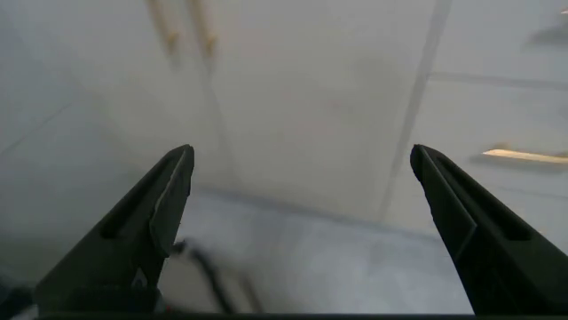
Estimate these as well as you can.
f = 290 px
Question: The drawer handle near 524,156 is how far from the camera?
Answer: 0.448 metres.

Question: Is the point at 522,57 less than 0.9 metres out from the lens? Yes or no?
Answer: Yes.

